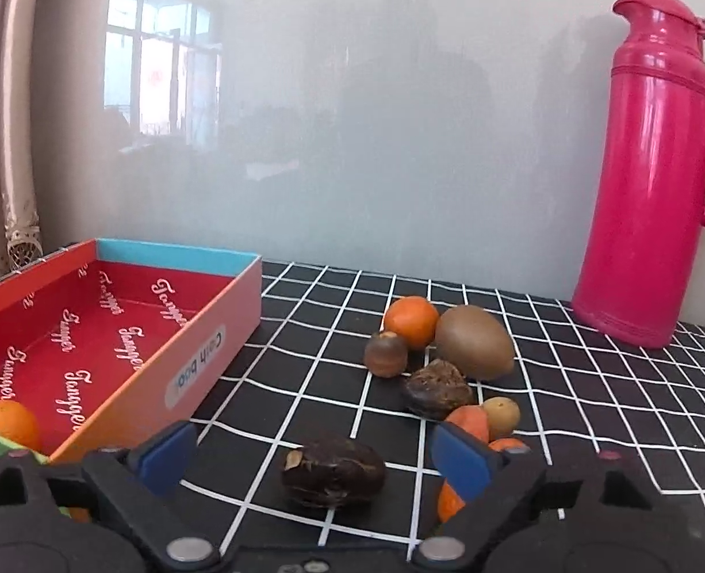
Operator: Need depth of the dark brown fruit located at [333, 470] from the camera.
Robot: 16.2 centimeters
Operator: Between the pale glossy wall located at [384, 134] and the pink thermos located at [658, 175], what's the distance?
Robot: 30.6 centimeters
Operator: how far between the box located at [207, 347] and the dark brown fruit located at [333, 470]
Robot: 11.4 centimeters
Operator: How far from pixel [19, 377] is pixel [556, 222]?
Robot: 55.3 centimeters
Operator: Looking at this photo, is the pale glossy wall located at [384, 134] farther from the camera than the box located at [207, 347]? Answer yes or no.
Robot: yes
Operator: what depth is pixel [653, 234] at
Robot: 35.1 centimeters
